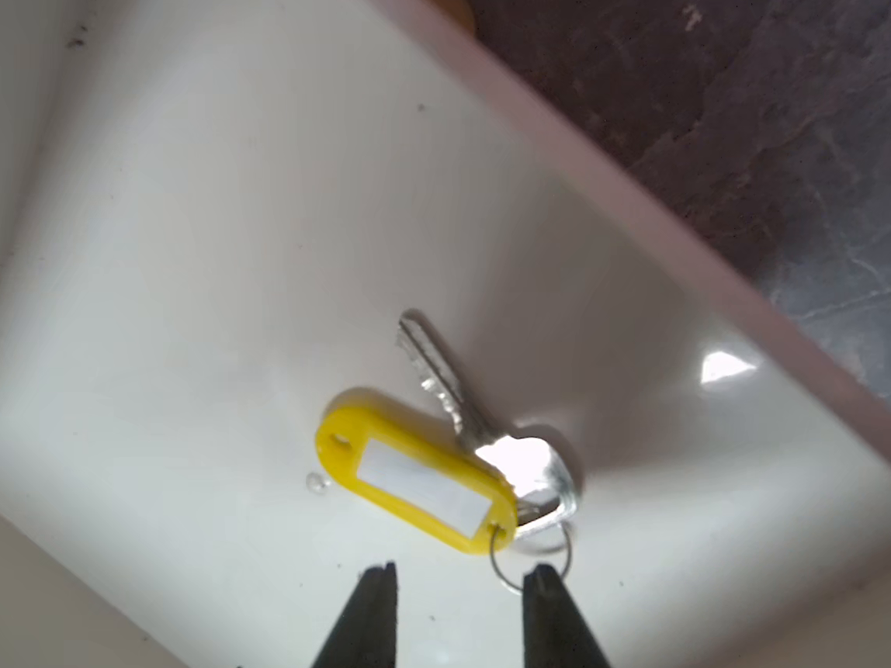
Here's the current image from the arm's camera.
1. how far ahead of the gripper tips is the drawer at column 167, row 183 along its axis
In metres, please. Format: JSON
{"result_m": 0.046}
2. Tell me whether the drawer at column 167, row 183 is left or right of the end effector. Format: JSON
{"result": "left"}
